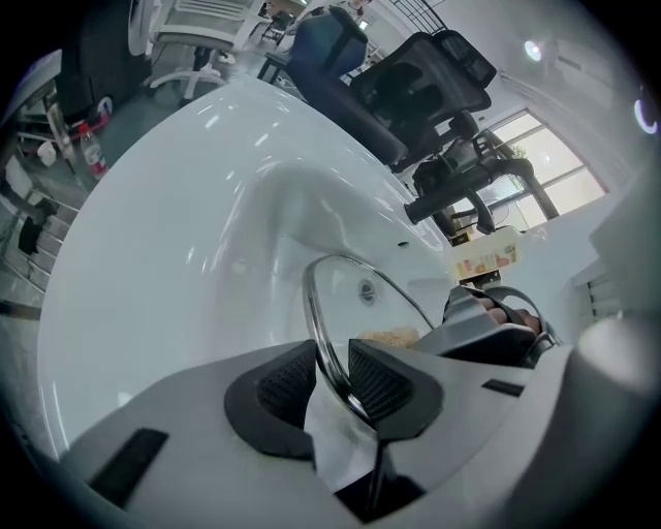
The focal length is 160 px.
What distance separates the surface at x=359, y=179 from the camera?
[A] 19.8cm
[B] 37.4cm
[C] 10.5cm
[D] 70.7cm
[A] 19.8cm

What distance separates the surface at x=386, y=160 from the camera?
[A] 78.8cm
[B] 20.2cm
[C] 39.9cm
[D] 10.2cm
[C] 39.9cm

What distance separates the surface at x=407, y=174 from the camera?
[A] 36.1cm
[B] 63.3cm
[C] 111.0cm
[C] 111.0cm

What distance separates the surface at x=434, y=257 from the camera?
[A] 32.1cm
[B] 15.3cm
[A] 32.1cm

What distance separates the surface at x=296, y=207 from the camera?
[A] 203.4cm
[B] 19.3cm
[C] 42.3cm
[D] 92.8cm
[B] 19.3cm

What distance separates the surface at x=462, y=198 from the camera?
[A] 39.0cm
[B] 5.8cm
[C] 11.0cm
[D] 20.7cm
[D] 20.7cm

